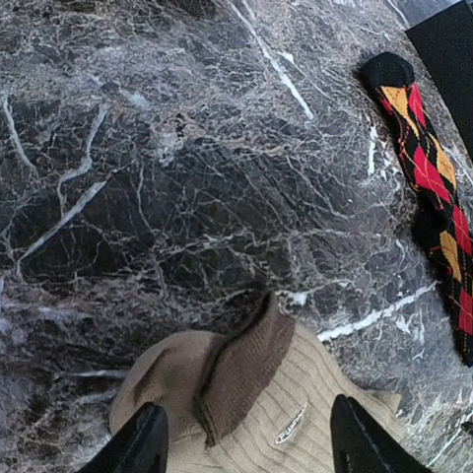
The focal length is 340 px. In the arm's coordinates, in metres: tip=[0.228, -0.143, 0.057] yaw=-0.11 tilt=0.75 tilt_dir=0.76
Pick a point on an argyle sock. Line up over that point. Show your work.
Argyle sock: pixel (441, 227)
Where the gripper would land: (200, 385)
Gap right in the picture ≈ 0.174 m
Gap up in the picture ≈ 0.074 m
Picture right, in the arm's axes = (cos(yaw), sin(yaw)) = (cos(-0.11), sin(-0.11)) = (0.994, -0.110)
Picture up, in the arm's axes = (-sin(yaw), cos(yaw)) = (0.110, 0.994)
Move = gap right × picture right + gap up × picture up = 0.174 × (0.994, -0.110) + 0.074 × (0.110, 0.994) = (0.181, 0.054) m
Target = tip + move = (0.228, -0.143) + (0.181, 0.054) = (0.409, -0.089) m
Distance to move = √(0.181² + 0.054²) = 0.189 m
Lined up before the move (within 0.02 m)? 0.189 ≥ 0.02, so no
